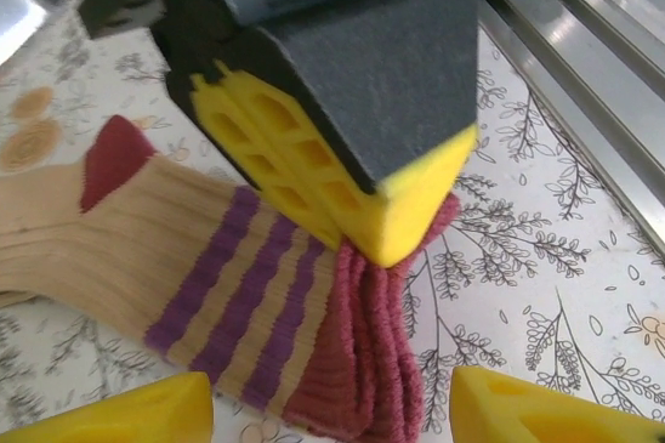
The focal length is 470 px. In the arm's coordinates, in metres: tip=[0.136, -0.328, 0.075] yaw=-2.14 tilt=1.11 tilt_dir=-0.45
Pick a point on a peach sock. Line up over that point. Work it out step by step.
Peach sock: pixel (255, 294)
Going straight down, the gripper lands at: (347, 418)
Error right in the picture ≈ -0.037 m
Error up in the picture ≈ 0.052 m
Picture right, in the arm's axes = (cos(yaw), sin(yaw)) = (cos(-2.14), sin(-2.14)) = (-0.539, -0.842)
Picture up, in the arm's axes = (-sin(yaw), cos(yaw)) = (0.842, -0.539)
Move = error right × picture right + error up × picture up = -0.037 × (-0.539, -0.842) + 0.052 × (0.842, -0.539) = (0.064, 0.003) m
New position = tip + move = (0.136, -0.328) + (0.064, 0.003) = (0.200, -0.325) m
Length of the move = √(0.064² + 0.003²) = 0.064 m
Already lined up (within 0.02 m)? 0.064 ≥ 0.02, so no
